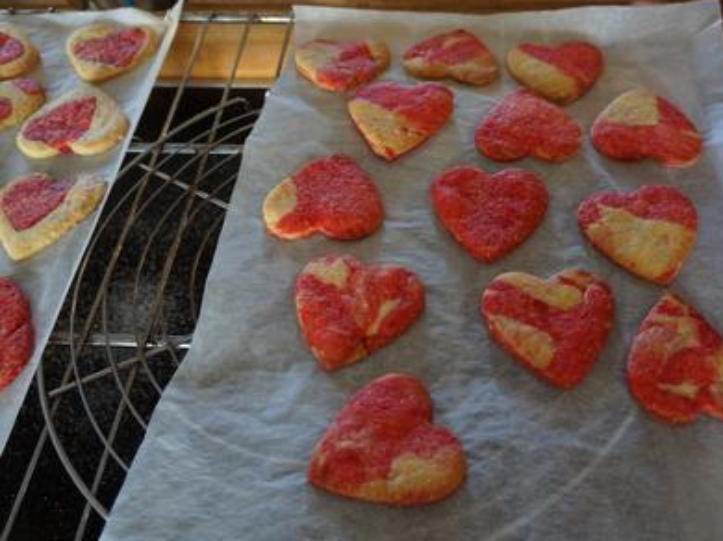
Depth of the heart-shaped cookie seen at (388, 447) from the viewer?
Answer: 52.3 cm, roughly.
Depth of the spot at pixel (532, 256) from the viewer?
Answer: 59.7 cm, roughly.
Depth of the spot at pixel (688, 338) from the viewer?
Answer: 54.8 cm, roughly.
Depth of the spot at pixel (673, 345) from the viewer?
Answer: 54.7 cm, roughly.
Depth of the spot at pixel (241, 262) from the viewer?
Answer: 60.2 cm, roughly.
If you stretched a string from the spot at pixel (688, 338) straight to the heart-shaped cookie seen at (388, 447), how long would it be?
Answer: Just about 14.4 cm.
